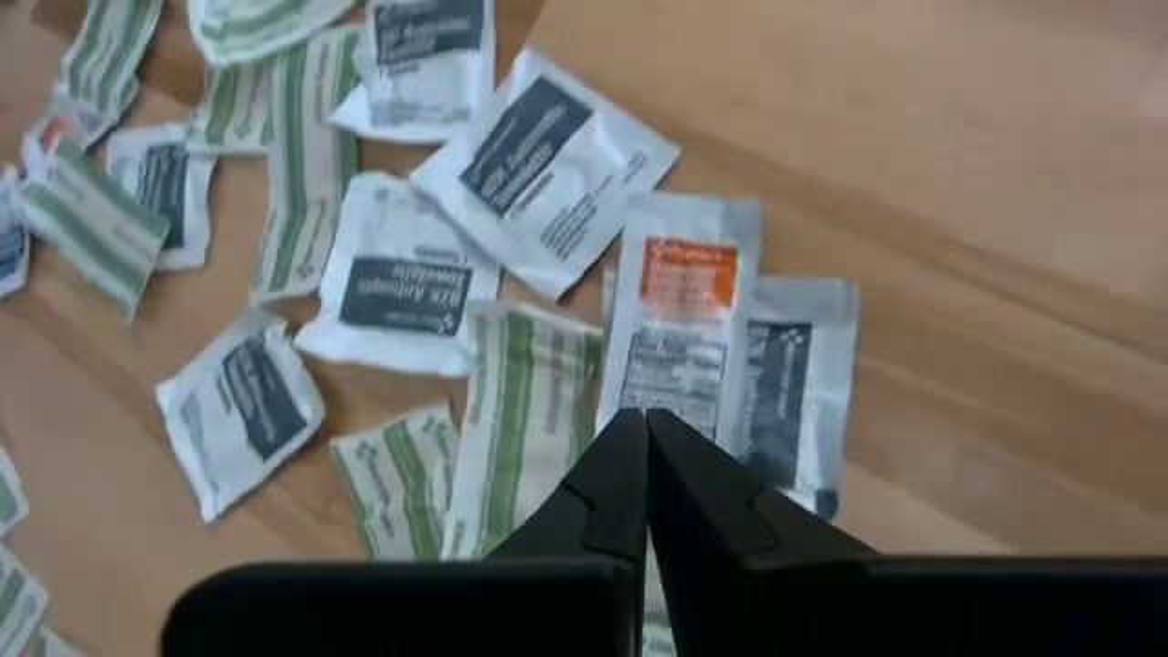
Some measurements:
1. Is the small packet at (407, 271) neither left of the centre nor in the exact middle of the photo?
no
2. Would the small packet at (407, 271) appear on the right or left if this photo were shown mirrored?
right
